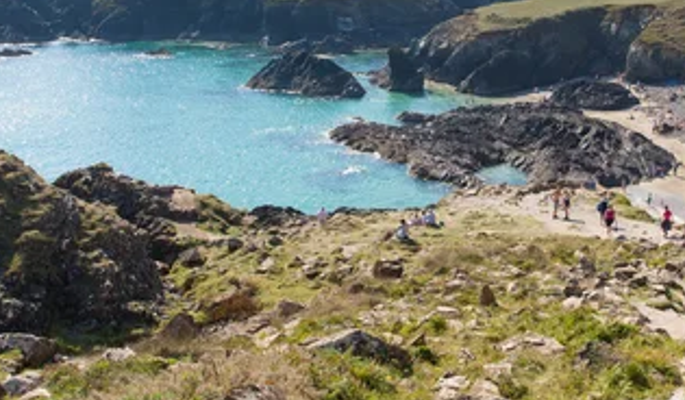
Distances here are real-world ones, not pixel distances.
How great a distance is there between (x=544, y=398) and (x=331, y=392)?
10.2ft

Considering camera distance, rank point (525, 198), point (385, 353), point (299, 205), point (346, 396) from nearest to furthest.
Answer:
point (346, 396) → point (385, 353) → point (525, 198) → point (299, 205)

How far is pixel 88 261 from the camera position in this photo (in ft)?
79.9

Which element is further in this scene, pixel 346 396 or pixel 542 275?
pixel 542 275

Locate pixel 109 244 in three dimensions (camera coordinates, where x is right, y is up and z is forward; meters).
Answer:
(-7.67, -1.46, 25.62)

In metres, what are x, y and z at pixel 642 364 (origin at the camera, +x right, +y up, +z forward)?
(5.03, -2.77, 11.55)

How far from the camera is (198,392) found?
9.22m

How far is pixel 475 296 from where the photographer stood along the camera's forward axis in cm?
1897

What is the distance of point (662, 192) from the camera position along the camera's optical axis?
50333 mm

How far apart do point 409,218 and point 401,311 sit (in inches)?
810

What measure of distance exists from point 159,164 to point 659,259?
2169 inches

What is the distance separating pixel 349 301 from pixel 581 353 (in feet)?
28.0

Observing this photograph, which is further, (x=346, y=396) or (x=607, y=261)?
(x=607, y=261)

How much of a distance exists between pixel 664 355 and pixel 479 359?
11.0 feet

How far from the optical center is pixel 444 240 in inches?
1211

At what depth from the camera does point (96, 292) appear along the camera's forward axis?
23526mm

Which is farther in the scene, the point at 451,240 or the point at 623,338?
the point at 451,240

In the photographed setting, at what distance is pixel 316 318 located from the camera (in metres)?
17.5

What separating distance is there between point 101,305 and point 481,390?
53.4ft

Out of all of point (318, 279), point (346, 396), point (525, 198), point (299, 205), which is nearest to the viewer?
point (346, 396)

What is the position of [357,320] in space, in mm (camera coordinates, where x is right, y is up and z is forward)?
(410, -2792, 16908)

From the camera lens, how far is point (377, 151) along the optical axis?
7172cm

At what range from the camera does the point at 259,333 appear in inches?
711
